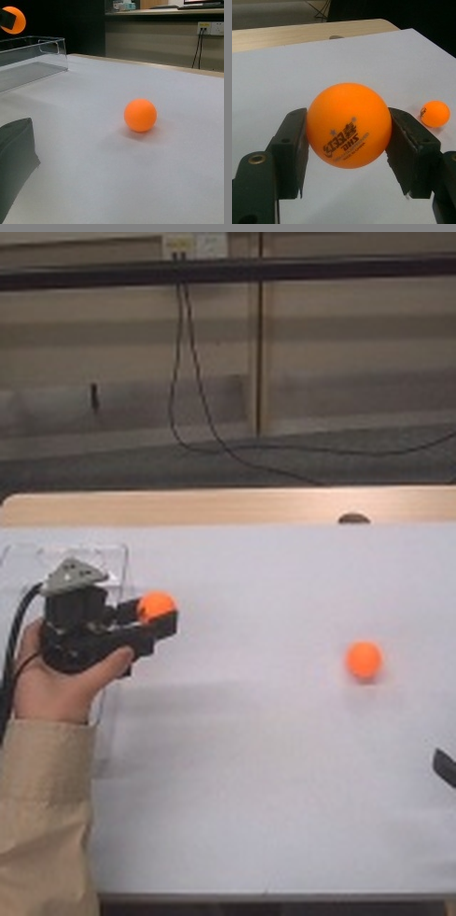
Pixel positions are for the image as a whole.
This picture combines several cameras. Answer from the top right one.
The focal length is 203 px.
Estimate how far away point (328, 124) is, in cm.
7.1
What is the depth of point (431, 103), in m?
0.30
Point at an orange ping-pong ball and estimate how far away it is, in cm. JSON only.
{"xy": [349, 125], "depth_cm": 6.8}
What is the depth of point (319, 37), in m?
0.46
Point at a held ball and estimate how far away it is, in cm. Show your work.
Location: (435, 113)
Edges: (435, 101), (435, 127)
Apparent span = 127 - 101 = 26 px
Actual span ≈ 3.8 cm
Depth = focal length · actual span / apparent span = 203 · 3.8 / 26 = 29.7 cm
